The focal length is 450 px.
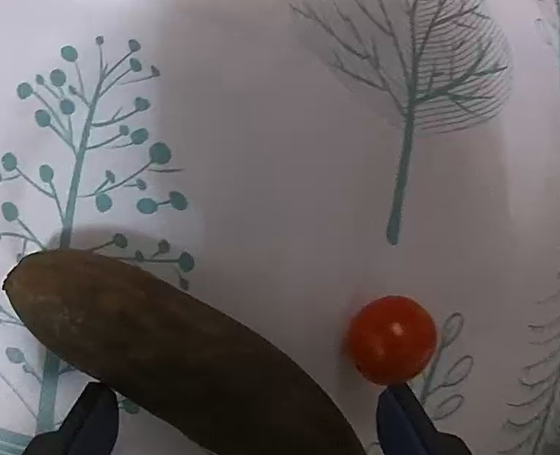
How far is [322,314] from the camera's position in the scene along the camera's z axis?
14.2 centimetres

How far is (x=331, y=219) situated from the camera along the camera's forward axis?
14.4cm

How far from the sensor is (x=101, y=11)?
0.125m

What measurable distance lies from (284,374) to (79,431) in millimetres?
54

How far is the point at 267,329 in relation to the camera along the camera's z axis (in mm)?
137

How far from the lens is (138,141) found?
0.128 metres

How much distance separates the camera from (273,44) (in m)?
0.141

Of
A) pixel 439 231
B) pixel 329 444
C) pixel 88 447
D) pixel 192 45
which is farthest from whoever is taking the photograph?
pixel 439 231

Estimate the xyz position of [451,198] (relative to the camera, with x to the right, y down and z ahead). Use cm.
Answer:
(6.3, -1.1, 15.8)

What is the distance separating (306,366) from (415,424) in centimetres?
5.0

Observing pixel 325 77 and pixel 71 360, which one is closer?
pixel 71 360

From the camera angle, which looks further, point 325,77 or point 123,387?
point 325,77

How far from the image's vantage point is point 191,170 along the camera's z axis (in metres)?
0.132

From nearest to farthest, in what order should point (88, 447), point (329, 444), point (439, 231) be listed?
point (88, 447), point (329, 444), point (439, 231)

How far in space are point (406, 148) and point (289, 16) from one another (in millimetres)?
60

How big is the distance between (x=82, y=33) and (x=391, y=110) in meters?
0.105

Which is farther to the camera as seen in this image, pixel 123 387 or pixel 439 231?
pixel 439 231

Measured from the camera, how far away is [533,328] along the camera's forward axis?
0.170 m

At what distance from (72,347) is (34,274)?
21 millimetres

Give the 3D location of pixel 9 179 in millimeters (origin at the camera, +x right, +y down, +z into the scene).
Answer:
(-80, -16, 117)

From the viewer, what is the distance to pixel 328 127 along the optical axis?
0.145m

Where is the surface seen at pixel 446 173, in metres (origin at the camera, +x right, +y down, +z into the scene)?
(0.061, -0.020, 0.157)

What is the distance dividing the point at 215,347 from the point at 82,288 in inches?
1.39
